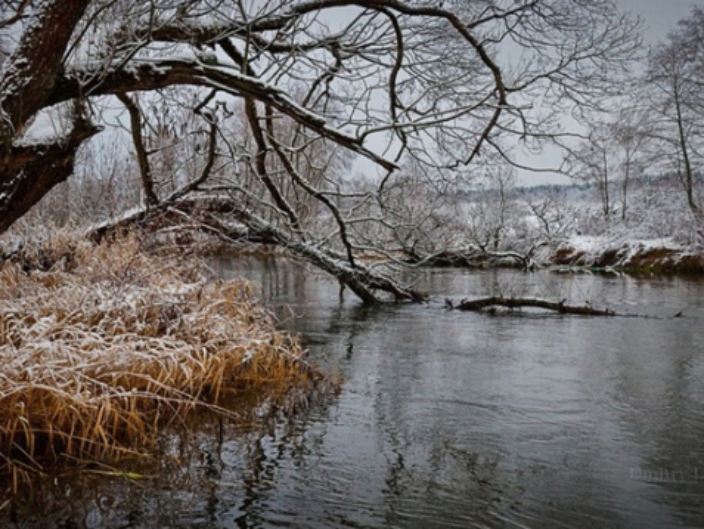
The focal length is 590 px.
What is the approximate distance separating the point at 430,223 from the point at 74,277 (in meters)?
11.1

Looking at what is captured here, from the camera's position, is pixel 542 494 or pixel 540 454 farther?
pixel 540 454

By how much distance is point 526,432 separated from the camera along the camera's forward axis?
165 inches

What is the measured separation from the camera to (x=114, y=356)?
4.10m

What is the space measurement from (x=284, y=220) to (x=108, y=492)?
302 inches

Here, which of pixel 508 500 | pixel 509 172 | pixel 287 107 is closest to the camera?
pixel 508 500

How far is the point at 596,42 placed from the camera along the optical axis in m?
6.28

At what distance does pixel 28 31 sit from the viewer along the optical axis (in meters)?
4.40

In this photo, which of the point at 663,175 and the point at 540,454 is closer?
the point at 540,454

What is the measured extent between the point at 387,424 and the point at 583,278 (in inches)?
565

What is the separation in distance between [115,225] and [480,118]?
5686mm

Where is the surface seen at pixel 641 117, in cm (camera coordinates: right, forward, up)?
(1261, 2651, 642)

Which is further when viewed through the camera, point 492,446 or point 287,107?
point 287,107

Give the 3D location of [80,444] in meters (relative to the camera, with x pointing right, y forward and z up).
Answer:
(-1.67, 3.50, -1.10)

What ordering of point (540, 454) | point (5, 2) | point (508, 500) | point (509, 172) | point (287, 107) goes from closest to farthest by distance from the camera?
point (508, 500) → point (540, 454) → point (287, 107) → point (5, 2) → point (509, 172)

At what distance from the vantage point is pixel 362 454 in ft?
12.0

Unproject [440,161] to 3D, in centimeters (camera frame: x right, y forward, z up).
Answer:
(109, 738, 128)

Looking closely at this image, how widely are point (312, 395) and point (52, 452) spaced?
2106 mm

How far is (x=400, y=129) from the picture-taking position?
18.7 feet

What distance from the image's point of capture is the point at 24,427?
324cm

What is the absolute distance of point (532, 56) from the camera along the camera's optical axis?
655 centimetres

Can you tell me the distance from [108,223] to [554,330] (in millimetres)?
6954

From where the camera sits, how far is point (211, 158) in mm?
8126
